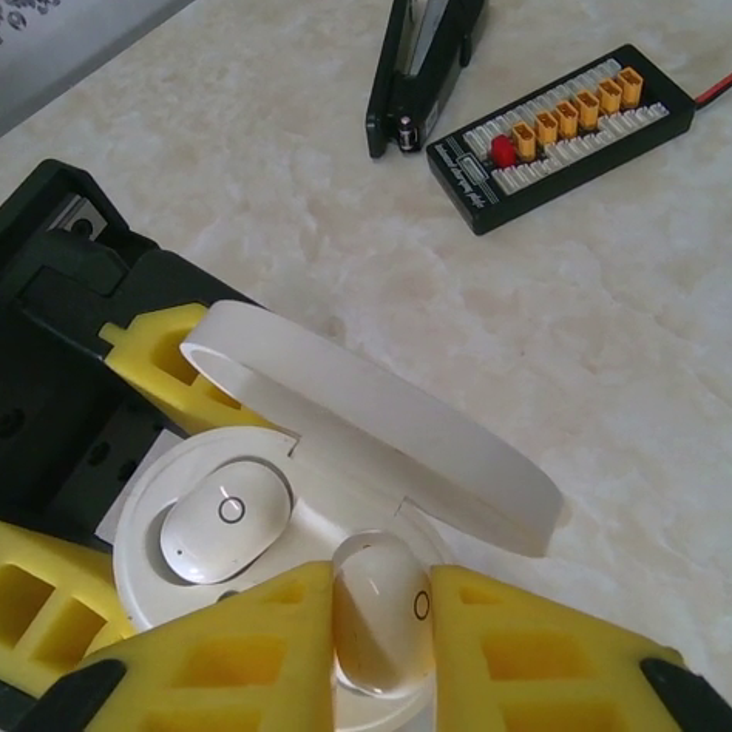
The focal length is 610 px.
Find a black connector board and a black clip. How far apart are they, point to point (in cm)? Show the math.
Black connector board: at (587, 122), depth ≈ 35.5 cm
Black clip: at (419, 67), depth ≈ 39.7 cm
Difference across the image ≈ 11.0 cm
Depth difference = 39.7 - 35.5 = 4.2 cm
Distance = sqrt(difference across the image^2 + depth difference^2) = sqrt(11.0^2 + 4.2^2) = 11.8 cm
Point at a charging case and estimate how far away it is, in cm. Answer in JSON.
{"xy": [433, 454], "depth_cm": 7.6}
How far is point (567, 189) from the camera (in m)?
0.355
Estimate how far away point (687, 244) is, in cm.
32.6
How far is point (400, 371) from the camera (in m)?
0.335
